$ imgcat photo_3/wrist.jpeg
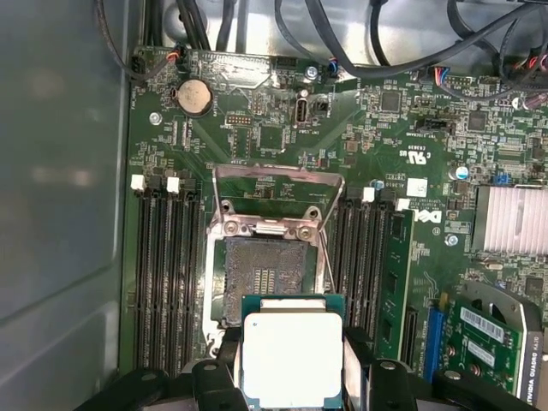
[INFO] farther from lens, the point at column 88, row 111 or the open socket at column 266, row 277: The open socket at column 266, row 277.
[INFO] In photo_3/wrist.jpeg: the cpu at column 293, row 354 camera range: 5.7 inches.
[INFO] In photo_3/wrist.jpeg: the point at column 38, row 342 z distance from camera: 5.5 inches.
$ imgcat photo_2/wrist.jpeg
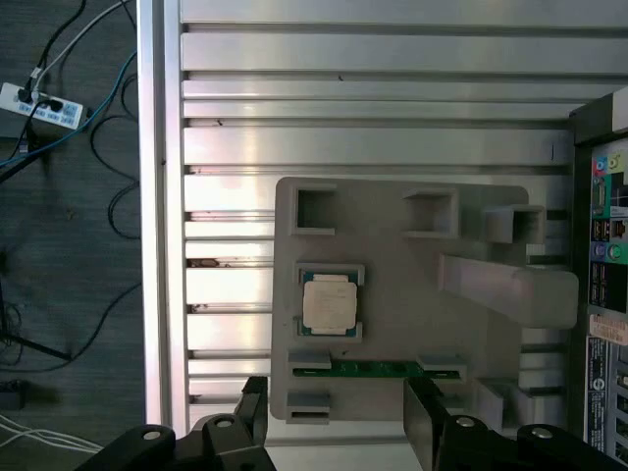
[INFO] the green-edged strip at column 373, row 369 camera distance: 12.7 inches.
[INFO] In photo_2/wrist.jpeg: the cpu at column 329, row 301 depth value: 12.4 inches.
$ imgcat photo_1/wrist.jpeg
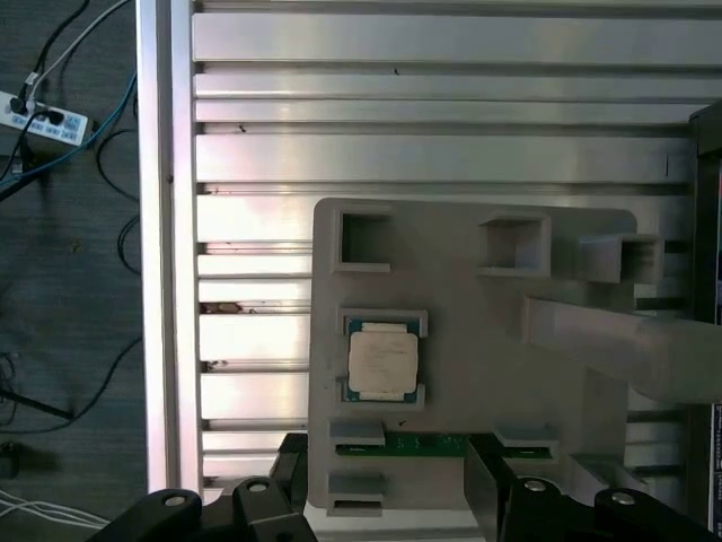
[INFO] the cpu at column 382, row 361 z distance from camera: 11.1 inches.
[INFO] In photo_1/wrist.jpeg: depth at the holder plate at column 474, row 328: 11.7 inches.
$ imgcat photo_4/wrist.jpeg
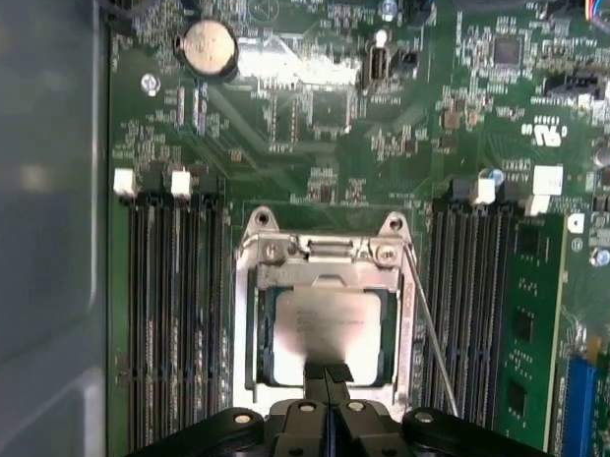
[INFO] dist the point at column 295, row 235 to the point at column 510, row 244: 3.6 inches.
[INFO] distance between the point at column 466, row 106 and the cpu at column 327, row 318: 4.2 inches.
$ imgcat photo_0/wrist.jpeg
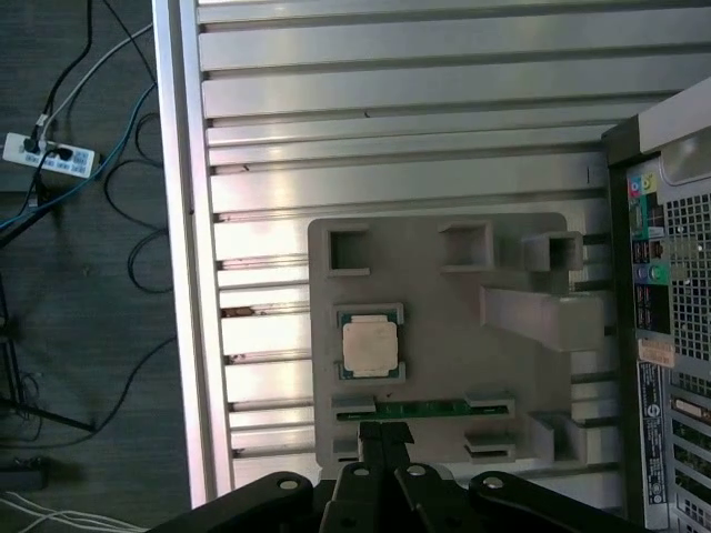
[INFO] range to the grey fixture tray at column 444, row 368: 14.5 inches.
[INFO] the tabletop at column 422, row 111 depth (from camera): 14.6 inches.
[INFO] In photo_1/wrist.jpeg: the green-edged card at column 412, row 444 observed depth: 11.3 inches.
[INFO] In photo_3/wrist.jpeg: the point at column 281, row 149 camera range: 8.5 inches.
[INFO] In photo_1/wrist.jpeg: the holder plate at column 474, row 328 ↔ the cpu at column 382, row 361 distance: 2.6 inches.
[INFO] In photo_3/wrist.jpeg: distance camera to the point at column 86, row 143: 6.6 inches.
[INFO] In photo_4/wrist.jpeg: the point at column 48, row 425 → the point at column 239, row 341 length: 2.8 inches.
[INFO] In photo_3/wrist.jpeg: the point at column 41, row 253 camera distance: 5.4 inches.
